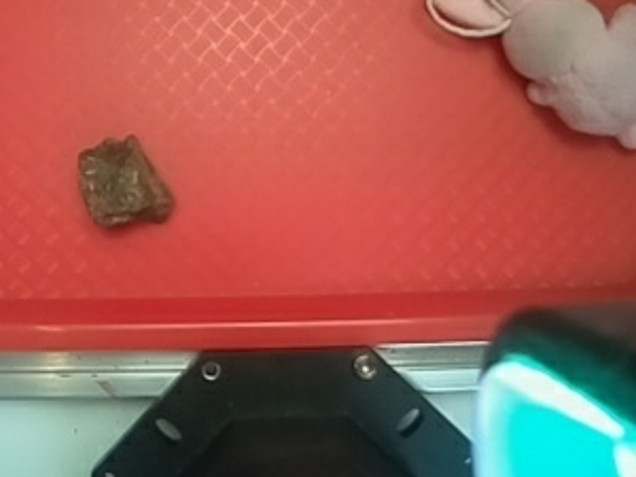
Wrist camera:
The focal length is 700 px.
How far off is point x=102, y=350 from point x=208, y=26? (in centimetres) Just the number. 13.5
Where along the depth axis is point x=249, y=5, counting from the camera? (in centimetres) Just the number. 27.9
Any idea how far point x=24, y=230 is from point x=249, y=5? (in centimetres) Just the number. 12.9
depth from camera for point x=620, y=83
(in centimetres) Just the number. 28.0
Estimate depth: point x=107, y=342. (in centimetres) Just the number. 26.2
